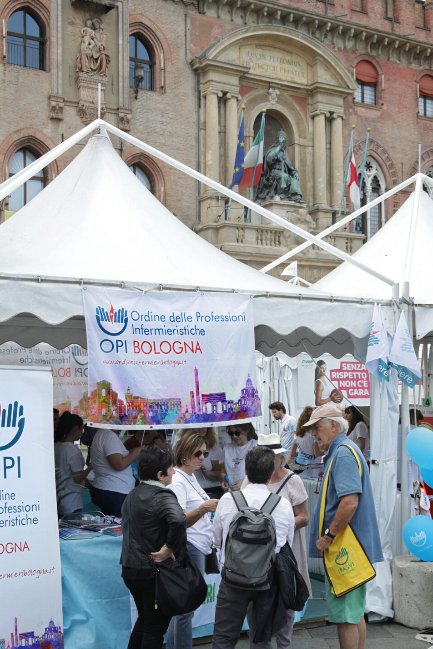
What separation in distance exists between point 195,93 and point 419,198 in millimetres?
14000

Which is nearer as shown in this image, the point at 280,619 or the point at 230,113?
the point at 280,619

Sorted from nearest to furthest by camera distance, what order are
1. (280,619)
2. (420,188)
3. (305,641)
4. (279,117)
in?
(280,619) < (305,641) < (420,188) < (279,117)

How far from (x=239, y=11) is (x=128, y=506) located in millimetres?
20386

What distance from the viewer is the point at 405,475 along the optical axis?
7480 millimetres

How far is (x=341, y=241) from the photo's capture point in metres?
22.9

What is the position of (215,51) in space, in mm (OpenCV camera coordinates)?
(-19, -7573, 21904)

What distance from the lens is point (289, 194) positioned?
2265 centimetres

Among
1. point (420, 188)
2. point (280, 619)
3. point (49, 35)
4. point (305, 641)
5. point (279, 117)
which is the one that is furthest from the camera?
point (279, 117)

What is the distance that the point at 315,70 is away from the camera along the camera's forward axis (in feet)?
78.0

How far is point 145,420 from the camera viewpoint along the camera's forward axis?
6.25 m

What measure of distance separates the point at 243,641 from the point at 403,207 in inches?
242

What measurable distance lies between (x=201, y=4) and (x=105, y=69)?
12.0ft

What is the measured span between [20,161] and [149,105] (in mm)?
3922

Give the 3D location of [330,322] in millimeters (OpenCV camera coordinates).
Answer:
(1037, -21, 7200)

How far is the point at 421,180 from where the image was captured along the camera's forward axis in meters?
9.54

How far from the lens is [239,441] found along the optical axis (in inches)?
305

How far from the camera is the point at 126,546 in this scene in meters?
4.94

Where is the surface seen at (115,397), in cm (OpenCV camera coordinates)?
(-79, 57, 619)

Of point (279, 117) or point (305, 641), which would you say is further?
point (279, 117)

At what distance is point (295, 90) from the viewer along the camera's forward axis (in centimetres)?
2370

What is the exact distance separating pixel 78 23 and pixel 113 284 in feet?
53.3

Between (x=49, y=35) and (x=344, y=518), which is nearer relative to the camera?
(x=344, y=518)
